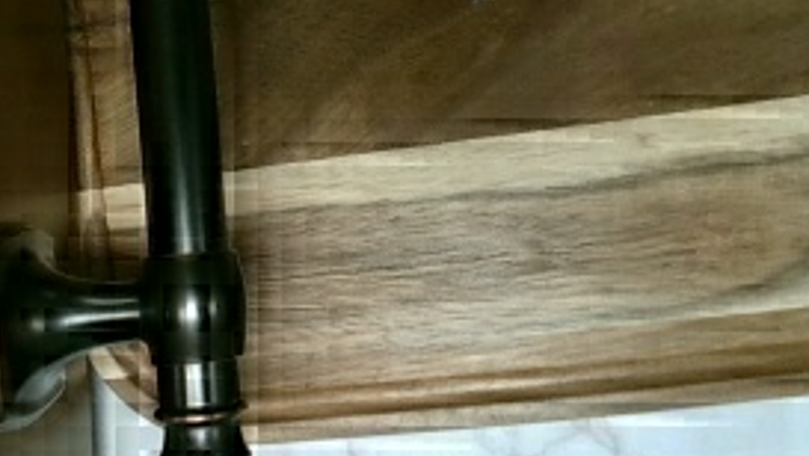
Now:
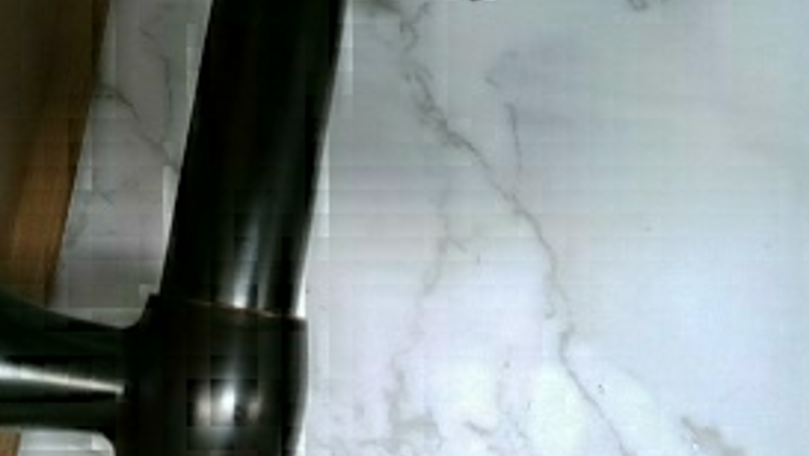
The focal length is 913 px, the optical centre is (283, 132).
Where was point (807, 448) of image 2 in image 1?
hidden
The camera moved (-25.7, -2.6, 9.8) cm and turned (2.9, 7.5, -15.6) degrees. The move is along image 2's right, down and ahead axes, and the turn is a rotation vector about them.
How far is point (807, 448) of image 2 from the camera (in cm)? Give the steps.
Same point in image 1: hidden, so can't triangulate
Estimated depth: about 20.2 cm
